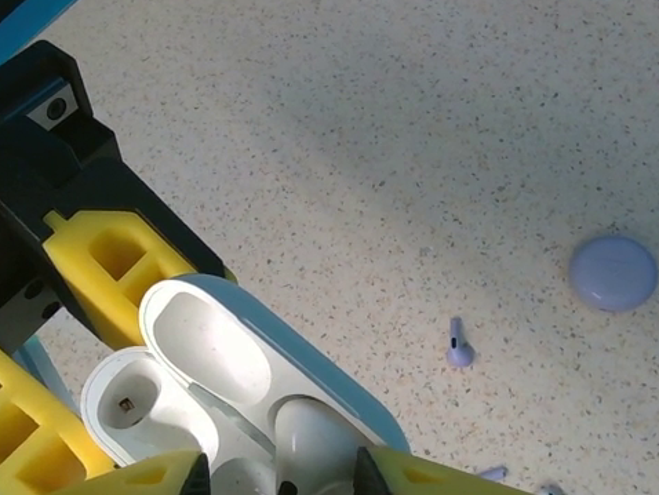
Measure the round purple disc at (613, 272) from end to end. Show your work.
Real size ≈ 4.8 cm
Edges: (613, 236), (613, 310)
Size in the image = 310 - 236 = 74 px
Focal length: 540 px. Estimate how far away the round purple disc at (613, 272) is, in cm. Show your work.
Distance from the camera = focal length × real size / size in the image = 540 × 4.8 / 74 = 35.0 cm
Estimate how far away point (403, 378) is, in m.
0.368
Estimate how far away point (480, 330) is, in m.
0.364
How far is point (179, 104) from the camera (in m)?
0.492
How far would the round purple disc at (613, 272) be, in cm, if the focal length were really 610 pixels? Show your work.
Distance from the camera = focal length × real size / size in the image = 610 × 4.8 / 74 = 39.6 cm
